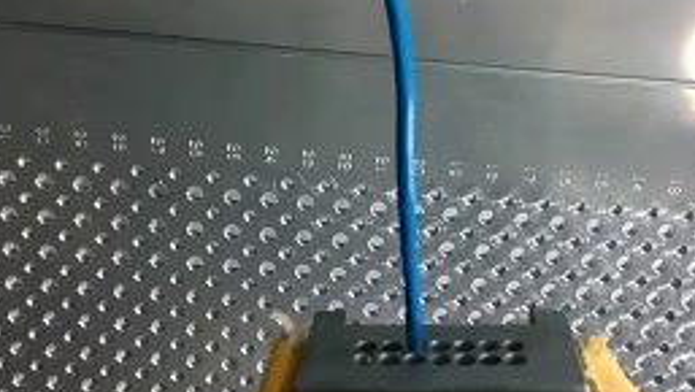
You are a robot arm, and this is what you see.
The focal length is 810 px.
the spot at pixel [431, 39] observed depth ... 0.42 m
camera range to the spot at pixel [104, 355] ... 0.48 m
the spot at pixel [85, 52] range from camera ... 0.44 m
